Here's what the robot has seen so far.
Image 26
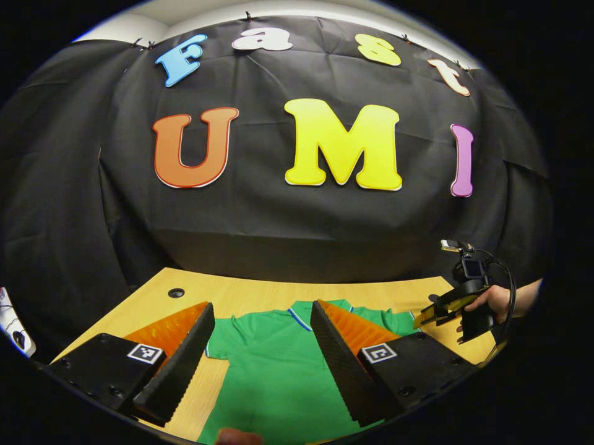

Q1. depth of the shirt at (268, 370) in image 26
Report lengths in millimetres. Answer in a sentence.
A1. The shirt at (268, 370) in image 26 appears at a camera distance of 274 mm.

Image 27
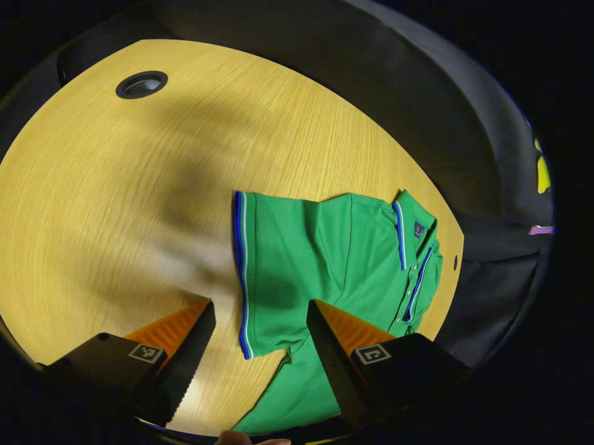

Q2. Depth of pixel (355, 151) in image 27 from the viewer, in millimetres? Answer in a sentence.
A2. Looking through the camera, pixel (355, 151) in image 27 is about 231 mm away.

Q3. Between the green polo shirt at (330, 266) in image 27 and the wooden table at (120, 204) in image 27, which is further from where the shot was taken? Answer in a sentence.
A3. Looking at the wooden table at (120, 204) in image 27 and the green polo shirt at (330, 266) in image 27, the one further back is the green polo shirt.

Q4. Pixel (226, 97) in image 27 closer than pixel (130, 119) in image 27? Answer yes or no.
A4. no

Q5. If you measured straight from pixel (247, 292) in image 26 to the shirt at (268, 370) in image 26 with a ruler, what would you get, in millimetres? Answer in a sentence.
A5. A string stretched from pixel (247, 292) in image 26 to the shirt at (268, 370) in image 26 would measure 306 mm.

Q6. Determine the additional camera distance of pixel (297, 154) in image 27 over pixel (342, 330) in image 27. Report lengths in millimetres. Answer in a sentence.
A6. The difference in camera distance, pixel (297, 154) in image 27 minus pixel (342, 330) in image 27, is 83 mm.

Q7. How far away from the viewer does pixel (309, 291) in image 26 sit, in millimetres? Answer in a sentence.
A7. From the lens, pixel (309, 291) in image 26 is about 579 mm away.

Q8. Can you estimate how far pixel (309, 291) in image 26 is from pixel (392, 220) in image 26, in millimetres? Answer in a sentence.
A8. The segment joining pixel (392, 220) in image 26 and pixel (309, 291) in image 26 has a length of 360 mm.

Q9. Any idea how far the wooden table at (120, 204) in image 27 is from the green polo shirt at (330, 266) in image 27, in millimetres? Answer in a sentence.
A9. The vector from the wooden table at (120, 204) in image 27 to the green polo shirt at (330, 266) in image 27 has a length of 187 mm.

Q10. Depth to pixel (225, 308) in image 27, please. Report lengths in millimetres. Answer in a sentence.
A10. The distance between the lens and pixel (225, 308) in image 27 is 134 mm.

